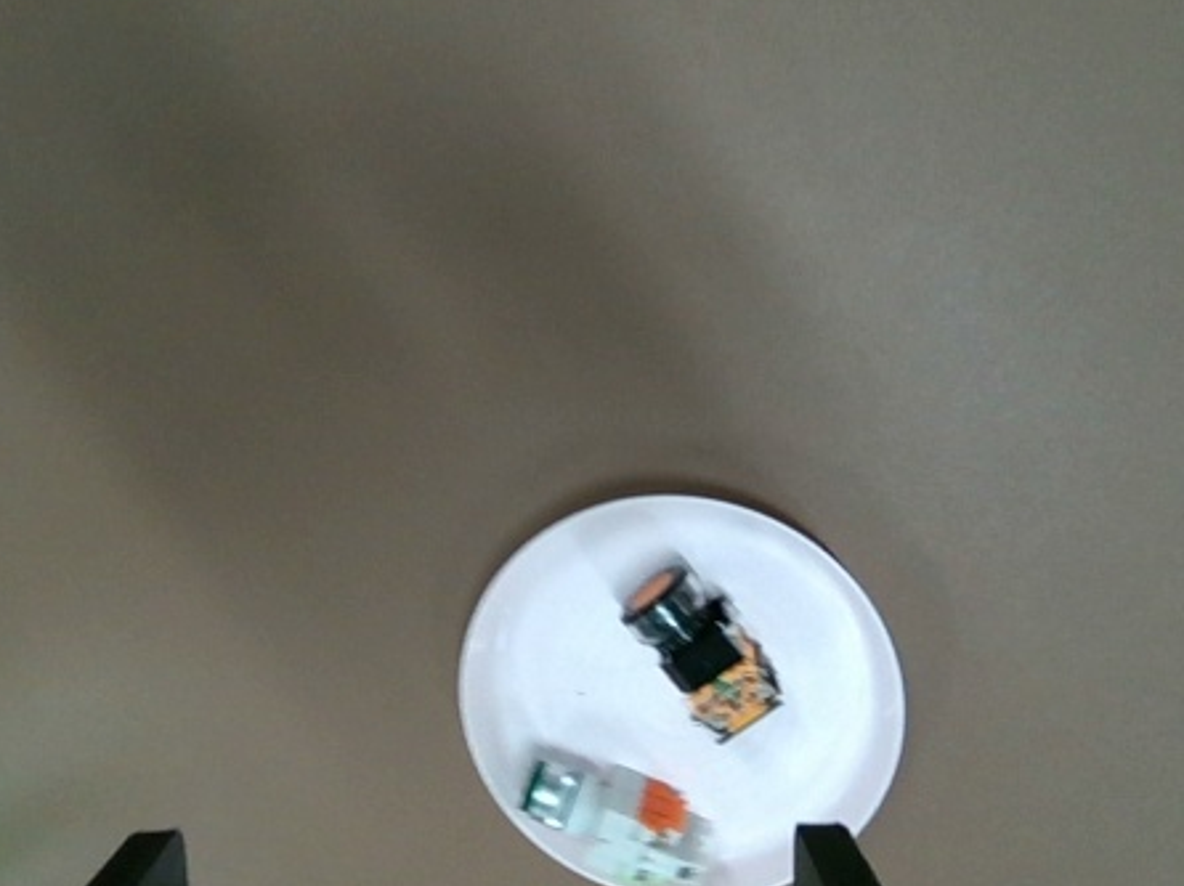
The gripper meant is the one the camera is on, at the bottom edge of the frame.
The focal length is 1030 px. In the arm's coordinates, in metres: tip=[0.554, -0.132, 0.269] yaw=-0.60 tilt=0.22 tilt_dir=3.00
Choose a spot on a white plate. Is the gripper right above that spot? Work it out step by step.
White plate: pixel (556, 677)
Spot straight below the gripper: (657, 475)
Error right in the picture ≈ -0.043 m
Error up in the picture ≈ -0.091 m
Picture right, in the arm's axes = (cos(yaw), sin(yaw)) = (cos(-0.60), sin(-0.60)) = (0.825, -0.565)
Picture up, in the arm's axes = (-sin(yaw), cos(yaw)) = (0.565, 0.825)
Move = error right × picture right + error up × picture up = -0.043 × (0.825, -0.565) + (-0.091) × (0.565, 0.825) = (-0.087, -0.051) m
Target = tip + move = (0.554, -0.132) + (-0.087, -0.051) = (0.467, -0.183) m
Distance to move = √((-0.087)² + (-0.051)²) = 0.101 m
Lined up (within 0.02 m)? 0.101 ≥ 0.02, so no
